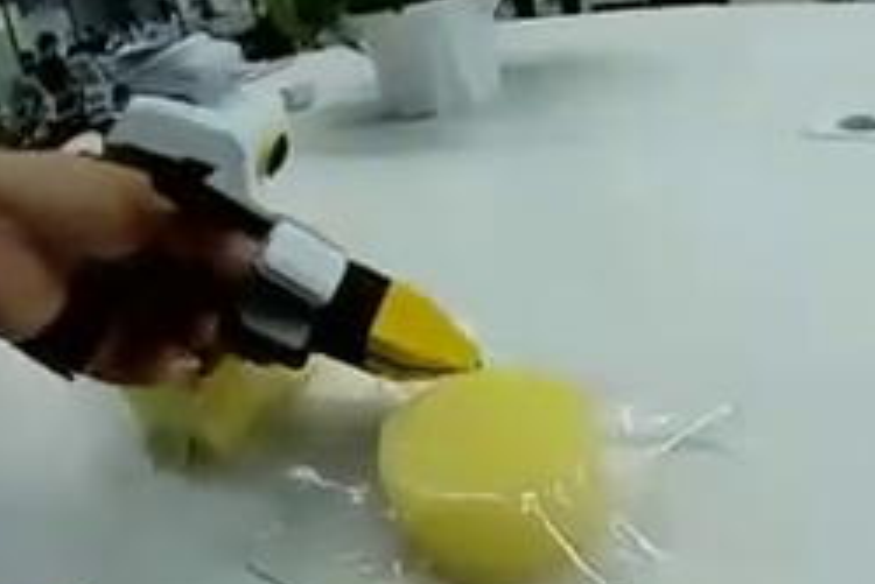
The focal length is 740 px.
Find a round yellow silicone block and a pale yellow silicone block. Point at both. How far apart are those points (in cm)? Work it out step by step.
Round yellow silicone block: pixel (488, 463), depth ≈ 23.4 cm
Pale yellow silicone block: pixel (208, 421), depth ≈ 32.3 cm
Difference across the image ≈ 13.3 cm
Depth difference = 32.3 − 23.4 = 8.9 cm
Straight-line distance = √(difference across the image² + depth difference²) = √(13.3² + 8.9²) = 16.0 cm
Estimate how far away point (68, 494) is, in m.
0.328
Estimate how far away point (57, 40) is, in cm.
508.1
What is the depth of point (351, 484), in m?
0.301
